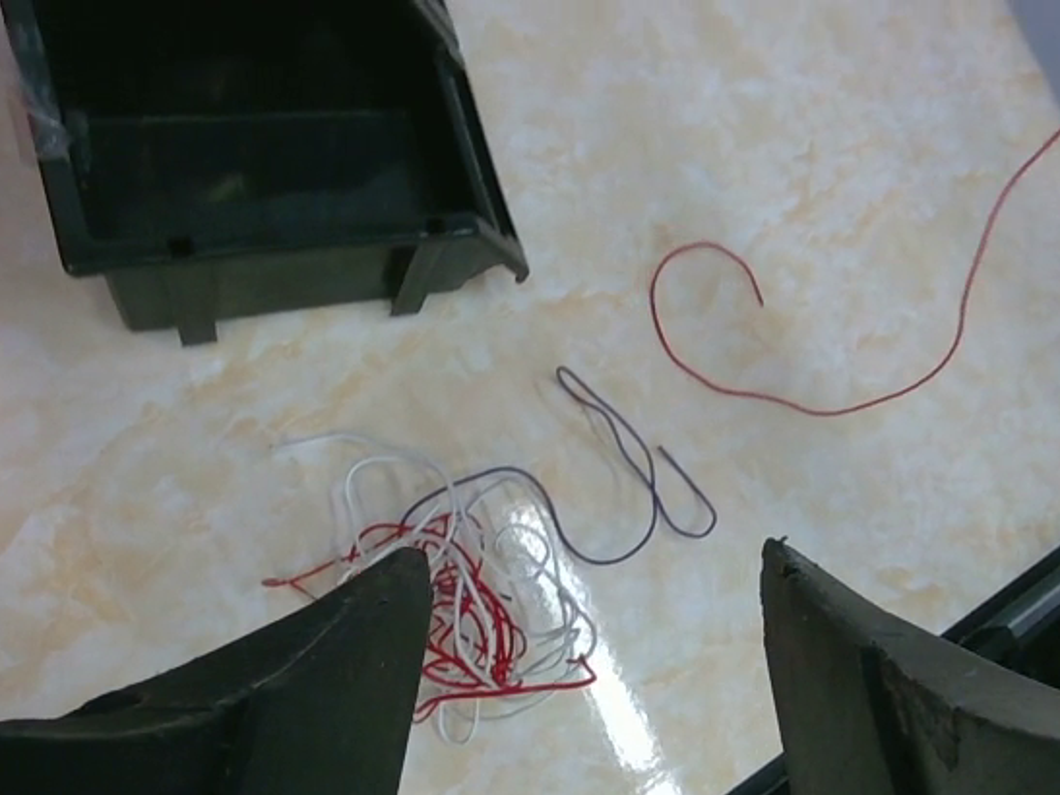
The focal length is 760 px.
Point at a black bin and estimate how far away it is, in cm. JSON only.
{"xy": [249, 156], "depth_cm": 34.3}
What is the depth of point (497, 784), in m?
0.329
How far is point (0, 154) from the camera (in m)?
0.309
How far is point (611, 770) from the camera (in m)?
0.349
